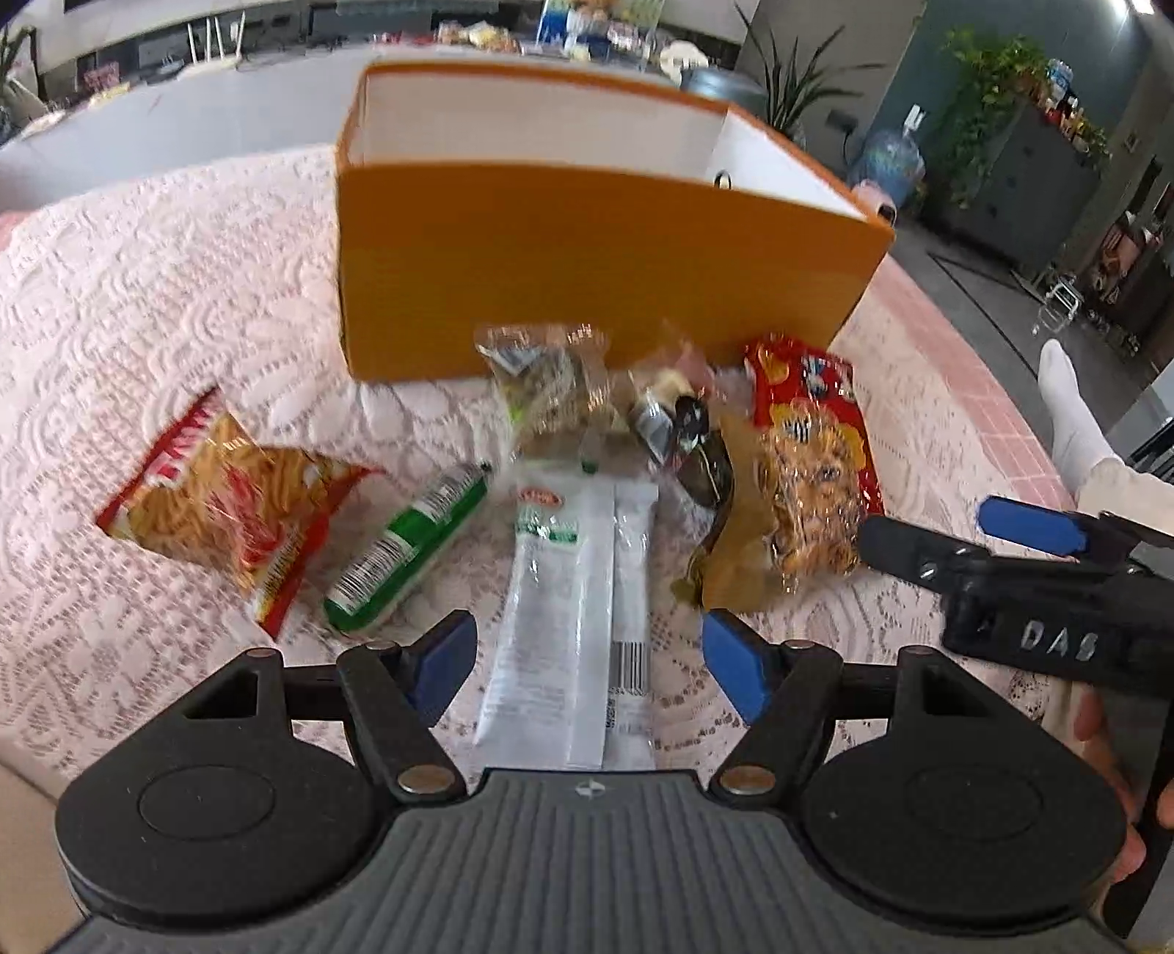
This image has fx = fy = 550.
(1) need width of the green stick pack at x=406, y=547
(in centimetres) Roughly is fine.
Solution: Close to 2cm.
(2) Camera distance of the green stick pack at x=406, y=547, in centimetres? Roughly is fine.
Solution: 19cm.
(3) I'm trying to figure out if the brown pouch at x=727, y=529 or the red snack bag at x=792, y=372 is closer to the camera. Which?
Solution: It's the brown pouch.
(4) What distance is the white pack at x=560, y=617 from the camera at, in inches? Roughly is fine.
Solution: Its depth is about 8in.
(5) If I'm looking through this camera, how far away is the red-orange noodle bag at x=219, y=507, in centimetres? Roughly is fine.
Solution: The camera is 15cm from the red-orange noodle bag at x=219, y=507.
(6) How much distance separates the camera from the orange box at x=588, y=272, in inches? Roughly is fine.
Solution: Depth: 9in.
